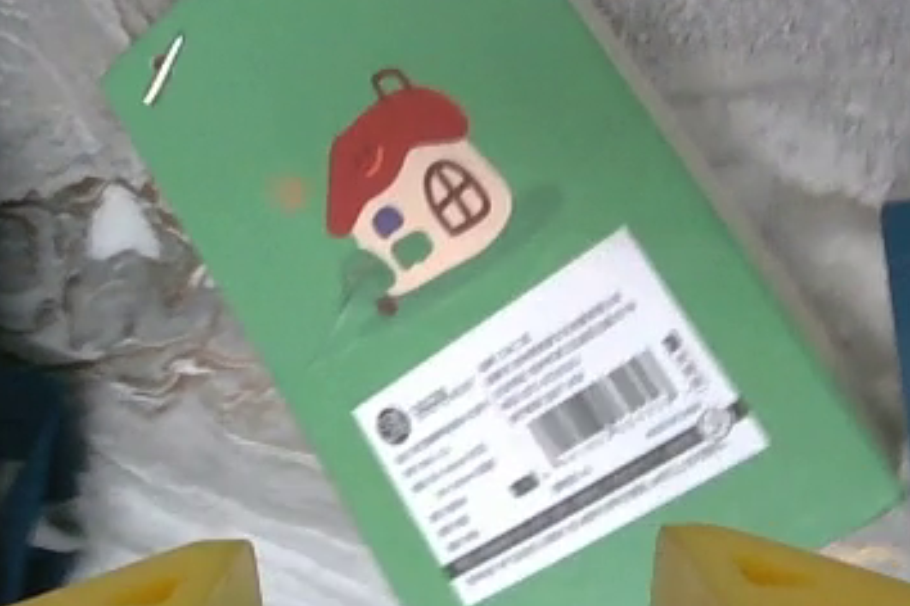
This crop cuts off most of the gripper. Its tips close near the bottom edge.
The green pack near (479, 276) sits 85 millimeters from the gripper's fingertips.
